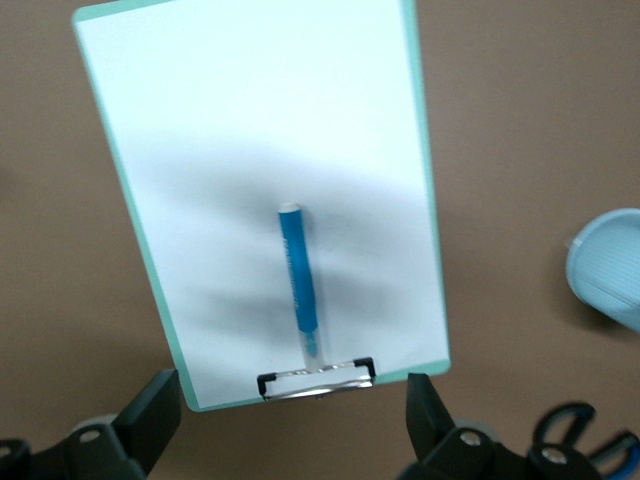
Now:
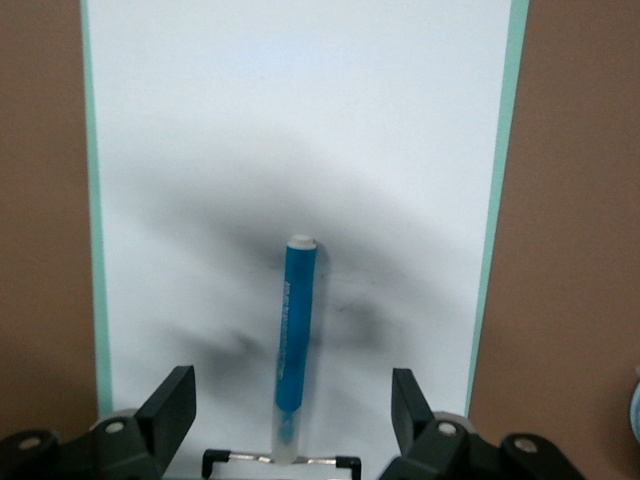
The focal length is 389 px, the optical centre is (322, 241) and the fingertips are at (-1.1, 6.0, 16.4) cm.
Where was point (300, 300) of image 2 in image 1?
[297, 249]
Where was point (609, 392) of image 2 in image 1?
[548, 265]
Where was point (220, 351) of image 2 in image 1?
[250, 299]
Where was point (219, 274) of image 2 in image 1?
[235, 243]
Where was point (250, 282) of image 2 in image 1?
[258, 245]
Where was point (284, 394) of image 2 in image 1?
[303, 320]
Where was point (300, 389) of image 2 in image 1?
[314, 314]
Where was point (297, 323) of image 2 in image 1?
[300, 266]
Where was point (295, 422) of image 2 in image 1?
[316, 339]
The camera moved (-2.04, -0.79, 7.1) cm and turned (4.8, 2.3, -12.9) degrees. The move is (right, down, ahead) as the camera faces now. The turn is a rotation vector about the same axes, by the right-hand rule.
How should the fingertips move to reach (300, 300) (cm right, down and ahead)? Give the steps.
In image 1: (297, 249)
Lens distortion: small
Without the rotation = (297, 249) rotated by (-4.8, -2.3, 12.9) degrees = (276, 274)
Shift in y = 274 - 300 = -26 px
Pixels from centre = 274 - 241 = 33 px
Depth = (focal length × move down - pixels from centre × move ahead) / shift = (389 × (-0.79) - 33 × 7.1) / (-26) = (-307.31 - 234.3) / (-26) = -541.61 / (-26) = 20.8 cm
Right of the camera = (x - centre x) × depth / focal length = (300 - 322) × 20.8 / 389 = -1.2 cm
Down from the camera = (y - centre y) × depth / focal length = (300 - 241) × 20.8 / 389 = 3.2 cm
From the fingertips = (right, down, depth) - fingertips = (-1.2, 3.2, 20.8) - (-1.1, 6.0, 16.4) = (-0.1, -2.8, 4.4) cm
Between the fingers? no
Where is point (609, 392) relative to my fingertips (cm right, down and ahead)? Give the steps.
In image 1: (548, 265)
Lens distortion: small
Without the rotation = (548, 265) rotated by (-4.8, -2.3, 12.9) degrees = (516, 345)
Shift in x = 516 - 609 = -93 px
Pixels from centre = 516 - 322 = 194 px
Depth = (focal length × move right - pixels from centre × move ahead) / shift = (389 × (-2.04) - 194 × 7.1) / (-93) = (-793.56 - 1377.4) / (-93) = -2170.96 / (-93) = 23.3 cm
Right of the camera ≈ 17.5 cm
Down from the camera ≈ 9.2 cm
From the fingertips = (right, down, depth) - fingertips = (17.5, 9.2, 23.3) - (-1.1, 6.0, 16.4) = (18.6, 3.2, 6.9) cm
Between the fingers? no
